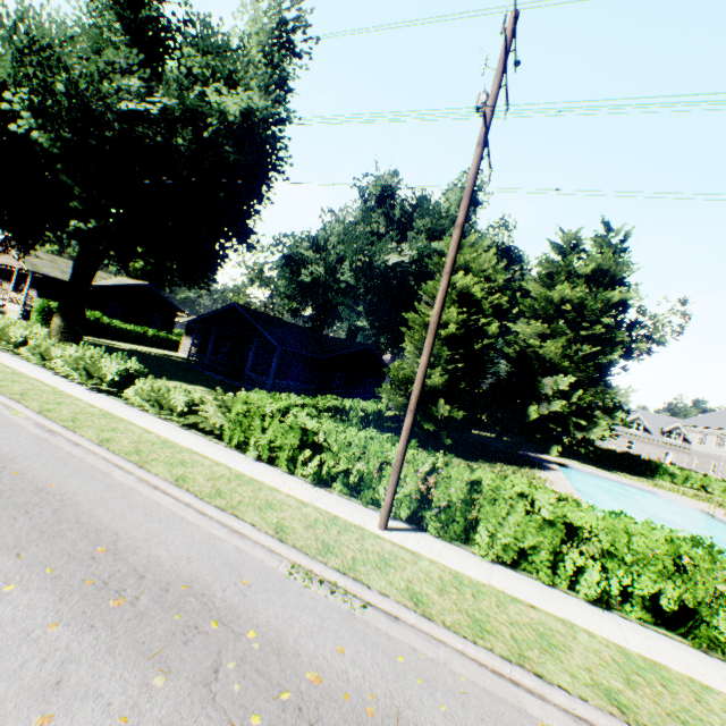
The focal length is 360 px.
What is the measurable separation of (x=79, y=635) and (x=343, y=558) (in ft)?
12.1

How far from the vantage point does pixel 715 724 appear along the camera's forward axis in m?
4.67

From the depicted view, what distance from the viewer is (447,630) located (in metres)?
5.14

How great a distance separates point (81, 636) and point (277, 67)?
25.2 m

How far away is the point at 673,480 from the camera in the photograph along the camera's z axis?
39.5m

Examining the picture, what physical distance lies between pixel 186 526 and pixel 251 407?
22.8 feet

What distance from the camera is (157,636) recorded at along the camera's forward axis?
393 cm

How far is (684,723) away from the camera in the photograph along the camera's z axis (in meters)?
4.55

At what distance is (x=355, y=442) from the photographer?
9.37 meters

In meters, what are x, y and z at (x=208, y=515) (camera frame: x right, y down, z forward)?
(-2.91, 2.87, 6.82)

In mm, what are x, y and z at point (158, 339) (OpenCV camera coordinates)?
(-22545, -2560, 39969)

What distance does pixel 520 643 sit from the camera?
17.3 feet

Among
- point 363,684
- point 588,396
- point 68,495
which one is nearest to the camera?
point 363,684

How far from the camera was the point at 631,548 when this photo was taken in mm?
6855

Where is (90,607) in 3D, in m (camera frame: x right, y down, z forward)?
(-3.06, 2.75, 4.08)

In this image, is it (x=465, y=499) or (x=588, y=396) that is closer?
(x=465, y=499)

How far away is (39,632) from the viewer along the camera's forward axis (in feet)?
11.9

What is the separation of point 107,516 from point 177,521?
105cm

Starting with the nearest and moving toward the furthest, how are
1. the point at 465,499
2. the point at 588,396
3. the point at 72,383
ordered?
1. the point at 465,499
2. the point at 72,383
3. the point at 588,396

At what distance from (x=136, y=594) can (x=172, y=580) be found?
48 cm

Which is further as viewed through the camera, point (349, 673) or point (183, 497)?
point (183, 497)

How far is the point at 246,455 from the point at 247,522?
13.5ft

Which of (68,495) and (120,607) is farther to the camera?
(68,495)
